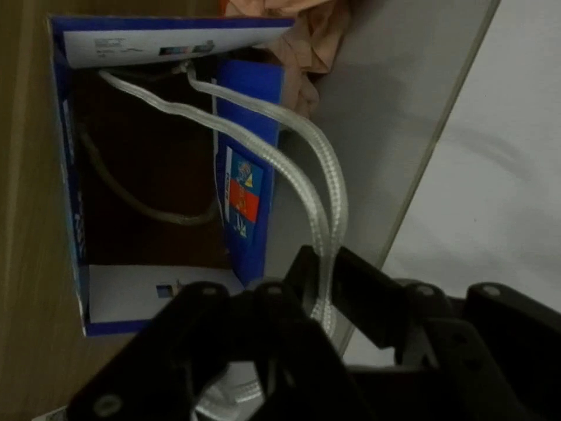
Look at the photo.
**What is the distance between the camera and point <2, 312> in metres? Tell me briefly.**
0.545 meters, roughly.

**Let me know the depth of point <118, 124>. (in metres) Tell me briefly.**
That's 0.506 meters.

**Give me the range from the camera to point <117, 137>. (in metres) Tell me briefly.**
Depth: 0.511 meters.

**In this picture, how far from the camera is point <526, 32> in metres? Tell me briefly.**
About 0.351 meters.

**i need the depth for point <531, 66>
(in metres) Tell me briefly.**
0.344 meters, roughly.

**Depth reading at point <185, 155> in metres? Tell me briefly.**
I'd estimate 0.558 meters.

